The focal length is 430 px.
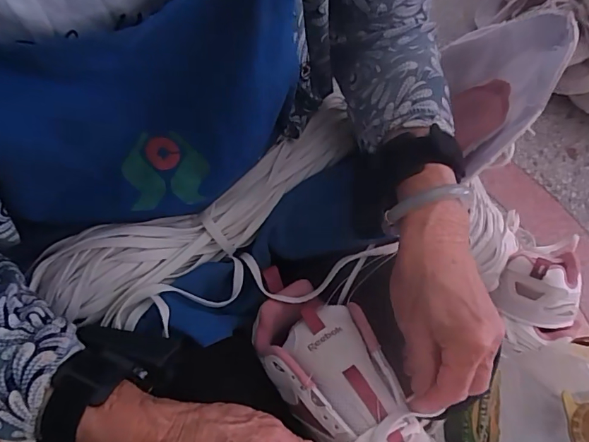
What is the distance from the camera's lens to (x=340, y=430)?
11.82 inches

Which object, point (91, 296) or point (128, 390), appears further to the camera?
point (91, 296)

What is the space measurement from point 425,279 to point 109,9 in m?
0.241

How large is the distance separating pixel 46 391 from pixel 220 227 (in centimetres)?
17.8

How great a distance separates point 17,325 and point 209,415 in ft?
0.433

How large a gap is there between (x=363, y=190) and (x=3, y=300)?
26.6 centimetres

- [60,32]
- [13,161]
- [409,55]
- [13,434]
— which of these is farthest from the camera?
[409,55]

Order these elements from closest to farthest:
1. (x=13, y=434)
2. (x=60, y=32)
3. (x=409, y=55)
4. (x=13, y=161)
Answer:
(x=60, y=32), (x=13, y=434), (x=13, y=161), (x=409, y=55)

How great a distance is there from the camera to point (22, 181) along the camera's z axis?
0.301 m

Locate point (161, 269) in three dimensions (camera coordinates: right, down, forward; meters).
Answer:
(-0.109, 0.040, 0.354)

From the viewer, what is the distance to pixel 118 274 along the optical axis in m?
0.343

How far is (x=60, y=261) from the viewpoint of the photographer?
1.140 ft

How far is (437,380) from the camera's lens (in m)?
0.289

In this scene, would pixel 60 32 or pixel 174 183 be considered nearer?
pixel 60 32

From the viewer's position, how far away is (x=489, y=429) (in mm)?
516

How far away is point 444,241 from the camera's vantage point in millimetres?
286

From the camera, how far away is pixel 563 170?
0.917 meters

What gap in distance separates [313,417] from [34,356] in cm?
18.9

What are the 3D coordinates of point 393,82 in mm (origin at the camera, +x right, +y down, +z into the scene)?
(74, -104, 325)

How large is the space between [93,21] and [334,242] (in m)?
0.273

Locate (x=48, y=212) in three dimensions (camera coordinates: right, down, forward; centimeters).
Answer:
(-19.4, -0.6, 34.0)

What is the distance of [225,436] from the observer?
0.248m
